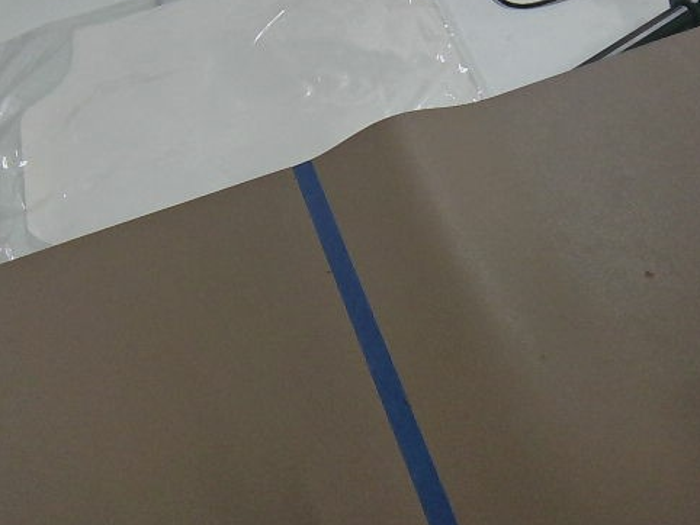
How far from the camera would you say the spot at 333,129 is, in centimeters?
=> 48.3 cm
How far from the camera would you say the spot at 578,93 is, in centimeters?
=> 34.0 cm
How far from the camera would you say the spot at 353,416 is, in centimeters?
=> 27.4 cm
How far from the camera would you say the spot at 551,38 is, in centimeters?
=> 50.6 cm
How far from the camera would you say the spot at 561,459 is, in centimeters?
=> 25.7 cm
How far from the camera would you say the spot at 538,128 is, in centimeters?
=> 33.3 cm
